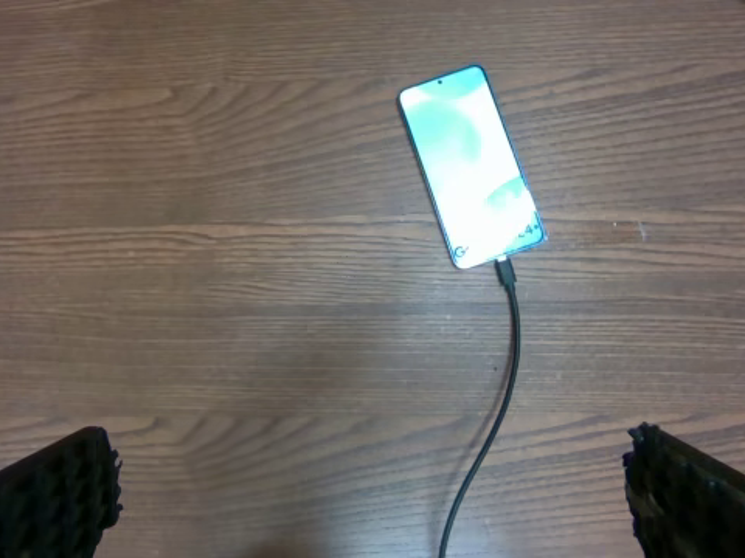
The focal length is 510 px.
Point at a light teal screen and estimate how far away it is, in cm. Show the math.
Location: (471, 163)
Opposite edges: (440, 78), (502, 258)
Apparent size = √((502 - 440)² + (258 - 78)²) = 190 px
True size ≈ 15.6 cm
Depth = focal length × true size / apparent size = 510 × 15.6 / 190 = 41.9 cm
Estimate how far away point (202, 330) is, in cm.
42.2
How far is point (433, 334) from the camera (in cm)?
40.8
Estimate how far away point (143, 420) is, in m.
0.42
